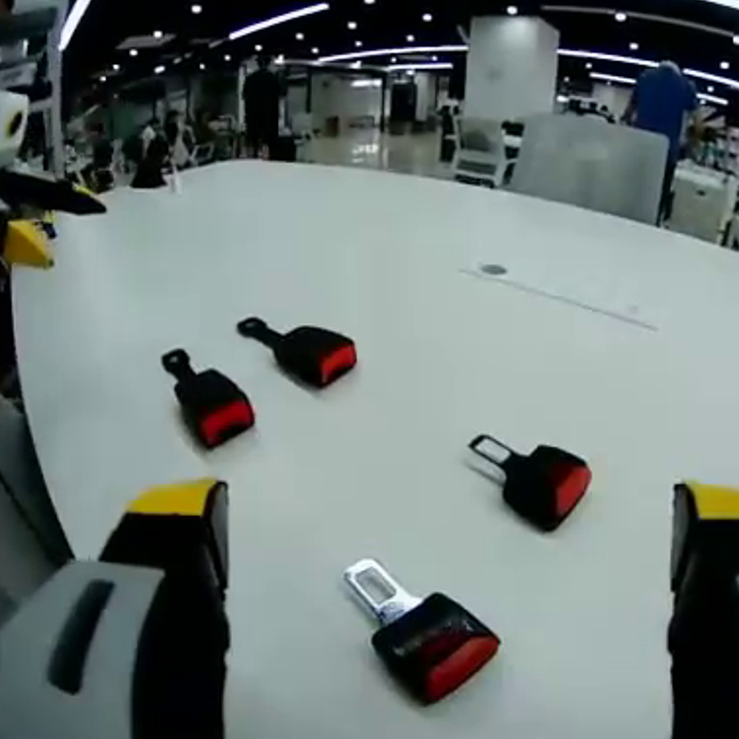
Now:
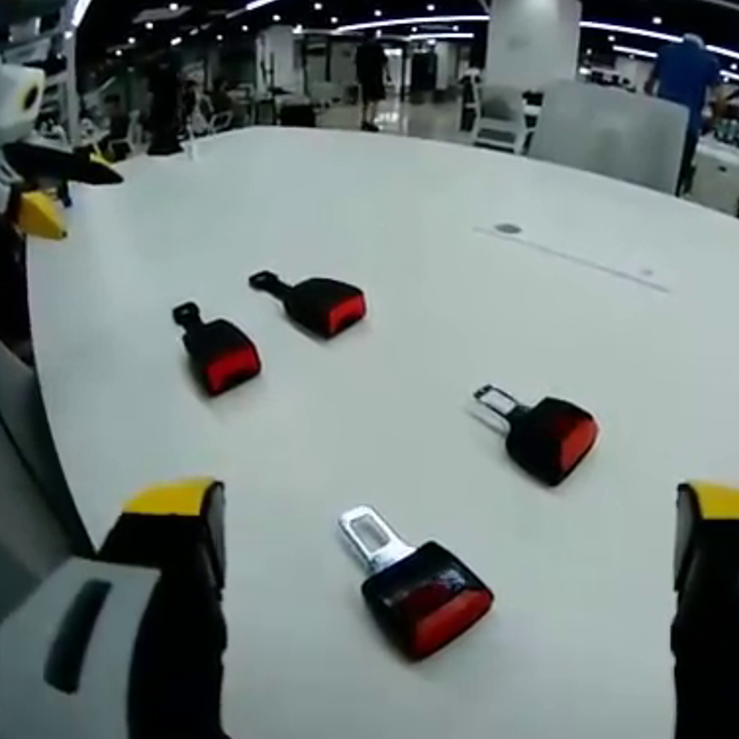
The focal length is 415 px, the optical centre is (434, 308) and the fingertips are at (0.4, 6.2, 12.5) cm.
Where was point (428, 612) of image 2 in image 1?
[438, 659]
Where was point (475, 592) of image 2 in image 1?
[482, 638]
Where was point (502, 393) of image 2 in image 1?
[497, 442]
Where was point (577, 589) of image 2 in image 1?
[578, 628]
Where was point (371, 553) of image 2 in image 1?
[378, 605]
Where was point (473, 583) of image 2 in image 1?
[480, 629]
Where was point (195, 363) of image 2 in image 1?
[187, 414]
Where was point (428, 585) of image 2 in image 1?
[437, 634]
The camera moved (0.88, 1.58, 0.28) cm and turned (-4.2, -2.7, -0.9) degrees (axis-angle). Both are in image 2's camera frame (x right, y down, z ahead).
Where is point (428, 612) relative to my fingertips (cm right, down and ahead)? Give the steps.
In image 1: (438, 659)
Lens distortion: noticeable, but triangulation still works here
Corrected for the turn = (438, 659) rotated by (4.2, 2.7, 0.9) degrees = (452, 610)
Parallax in x = 452 - 428 = 24 px
Pixels from centre = 452 - 434 = 18 px
Depth = (focal length * move right - pixels from centre * move ahead) / parallax = (415 * 0.88 - 18 * 0.28) / 24 = (365.2 - 5.04) / 24 = 360.16 / 24 = 15.0 cm
Right of the camera: about -0.3 cm
Down from the camera: about 13.7 cm
Offset = (right, down, depth) - fingertips = (-0.3, 13.7, 15.0) - (0.4, 6.2, 12.5) = (-0.7, 7.5, 2.5) cm
Is that point where the fingertips would close? no
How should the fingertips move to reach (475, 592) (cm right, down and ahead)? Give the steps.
In image 1: (482, 638)
Lens distortion: too large to triangulate
Depth: about 15.4 cm
Right of the camera: about 1.8 cm
Down from the camera: about 12.8 cm
Offset = (right, down, depth) - fingertips = (1.8, 12.8, 15.4) - (0.4, 6.2, 12.5) = (1.4, 6.6, 2.9) cm
Is that point where the fingertips would close? no
